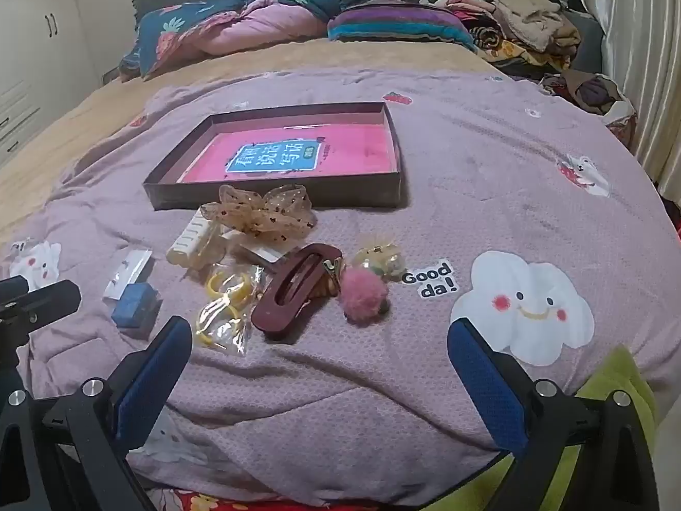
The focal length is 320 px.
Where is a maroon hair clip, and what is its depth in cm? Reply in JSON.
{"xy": [300, 275], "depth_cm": 25.2}
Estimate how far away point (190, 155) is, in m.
0.447
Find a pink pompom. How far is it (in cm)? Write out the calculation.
Position in the image: (363, 293)
Endpoints: (363, 322), (364, 268)
Apparent size = sqrt((364 - 363)^2 + (322 - 268)^2) = 54 px
True size ≈ 4.1 cm
Distance from the camera = focal length * true size / apparent size = 320 * 4.1 / 54 = 24.3 cm
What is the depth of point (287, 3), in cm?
115.7
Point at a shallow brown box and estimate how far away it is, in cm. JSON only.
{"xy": [352, 140], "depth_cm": 44.5}
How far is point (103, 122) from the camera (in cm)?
79.8
